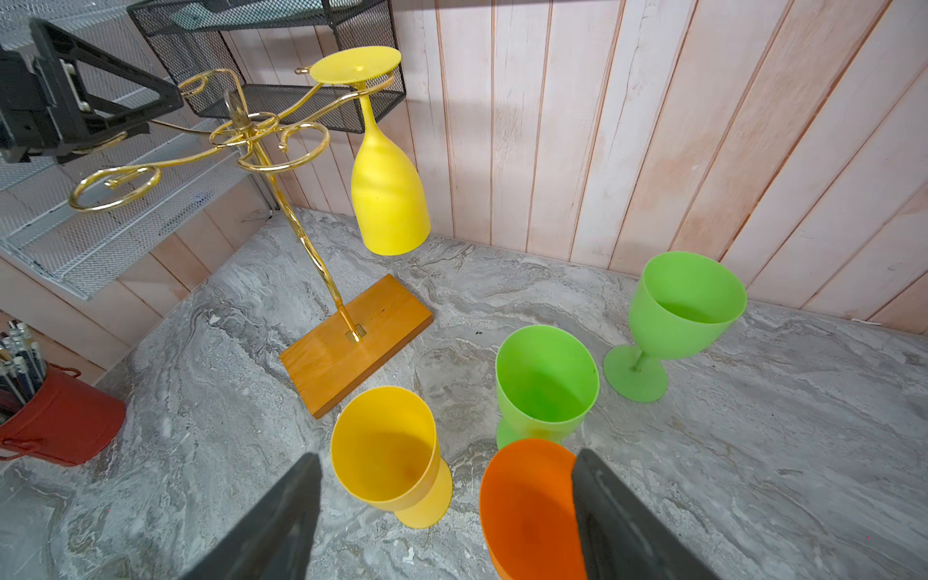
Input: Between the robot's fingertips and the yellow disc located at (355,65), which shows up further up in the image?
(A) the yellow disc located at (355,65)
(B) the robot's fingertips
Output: (A) the yellow disc located at (355,65)
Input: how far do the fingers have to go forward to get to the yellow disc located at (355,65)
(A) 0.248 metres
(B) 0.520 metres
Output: (A) 0.248 metres
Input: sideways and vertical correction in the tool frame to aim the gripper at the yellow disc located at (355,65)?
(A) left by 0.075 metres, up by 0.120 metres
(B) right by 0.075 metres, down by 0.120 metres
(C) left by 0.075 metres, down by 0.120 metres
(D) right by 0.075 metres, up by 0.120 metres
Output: (A) left by 0.075 metres, up by 0.120 metres
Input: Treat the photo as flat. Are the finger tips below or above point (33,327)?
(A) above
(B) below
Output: (B) below
